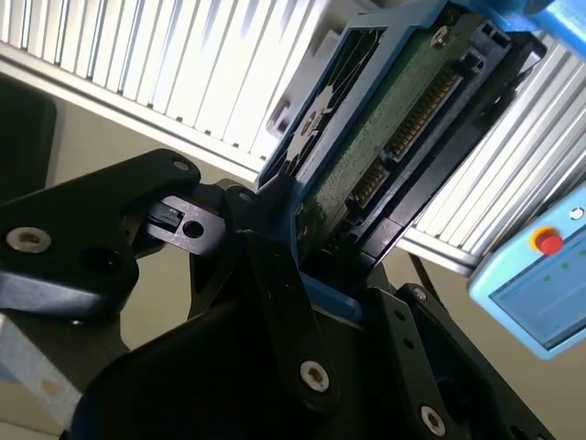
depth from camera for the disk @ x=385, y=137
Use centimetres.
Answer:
It's about 10.9 centimetres away.
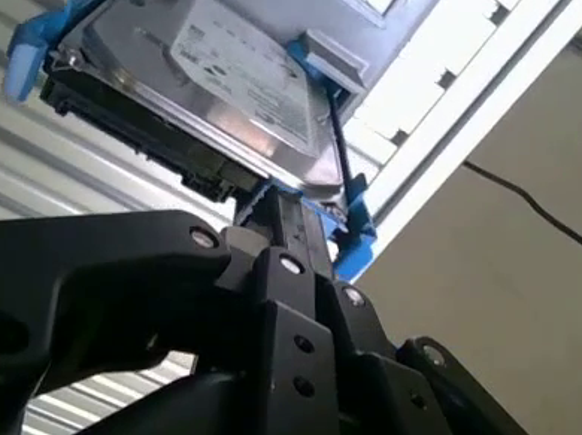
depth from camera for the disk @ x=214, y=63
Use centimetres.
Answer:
It's about 21.3 centimetres away.
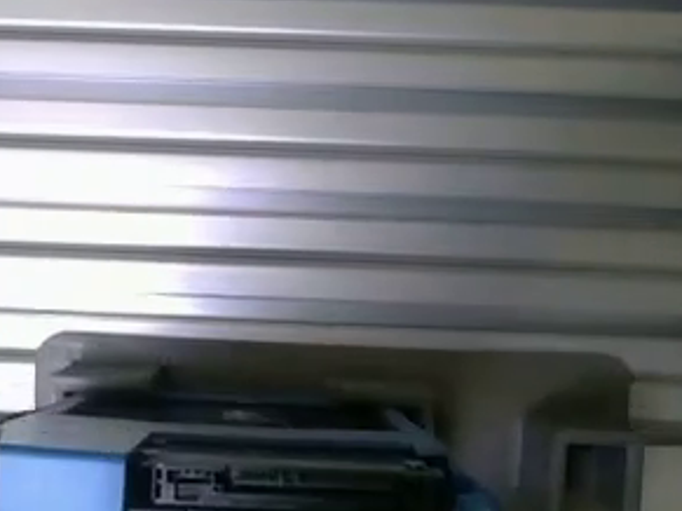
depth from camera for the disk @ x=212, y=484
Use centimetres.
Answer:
It's about 19.2 centimetres away.
